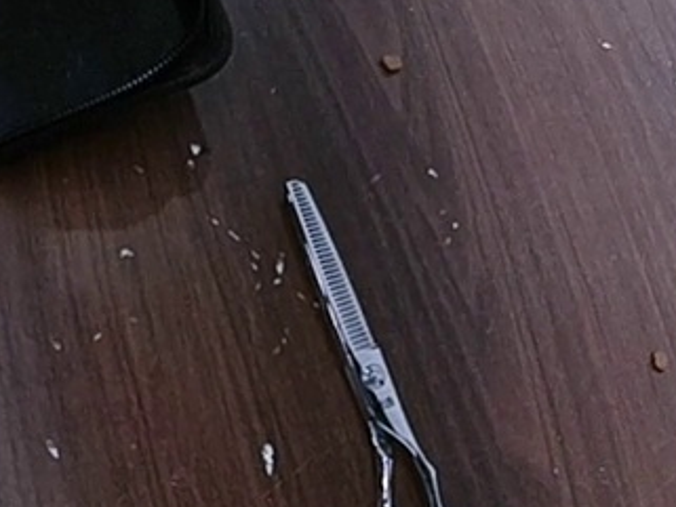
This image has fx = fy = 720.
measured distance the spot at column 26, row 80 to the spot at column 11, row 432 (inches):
4.1
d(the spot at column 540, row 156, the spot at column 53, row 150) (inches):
7.7
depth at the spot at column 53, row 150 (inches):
8.5
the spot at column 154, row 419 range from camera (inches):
7.9
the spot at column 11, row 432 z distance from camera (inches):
7.2
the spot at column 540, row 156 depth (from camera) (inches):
11.7
